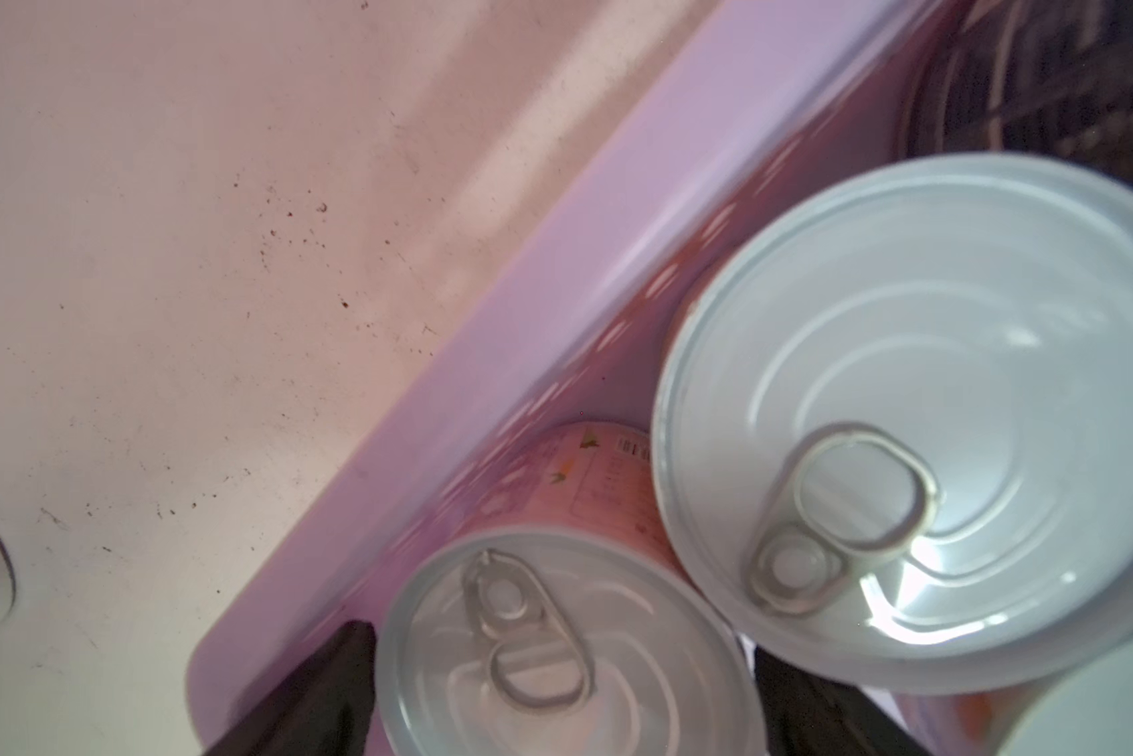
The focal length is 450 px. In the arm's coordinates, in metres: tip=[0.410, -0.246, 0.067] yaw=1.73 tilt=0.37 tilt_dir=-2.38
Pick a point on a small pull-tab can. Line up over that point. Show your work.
Small pull-tab can: at (614, 730)
Going straight down, the gripper lands at: (563, 649)
Gap right in the image ≈ 0.011 m
Gap up in the image ≈ -0.008 m
Image right, in the arm's axes = (cos(yaw), sin(yaw)) = (cos(1.73), sin(1.73)) = (-0.159, 0.987)
Image up, in the arm's axes = (-sin(yaw), cos(yaw)) = (-0.987, -0.159)
Move = gap right · image right + gap up · image up = 0.011 · (-0.159, 0.987) + (-0.008) · (-0.987, -0.159) = (0.006, 0.012) m
Goal = tip + move = (0.410, -0.246) + (0.006, 0.012) = (0.416, -0.234) m
Distance to move = √(0.006² + 0.012²) = 0.013 m
Already lined up (within 0.02 m)? 0.013 < 0.02, so yes
